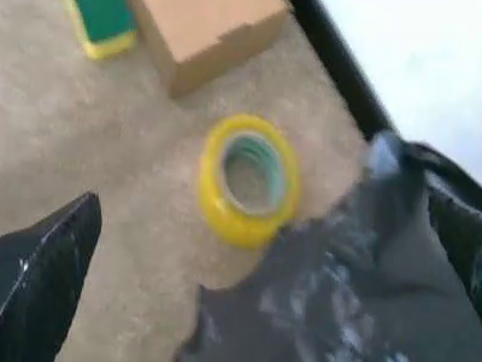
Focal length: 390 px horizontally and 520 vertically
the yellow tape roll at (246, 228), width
Looks like 5.2in.

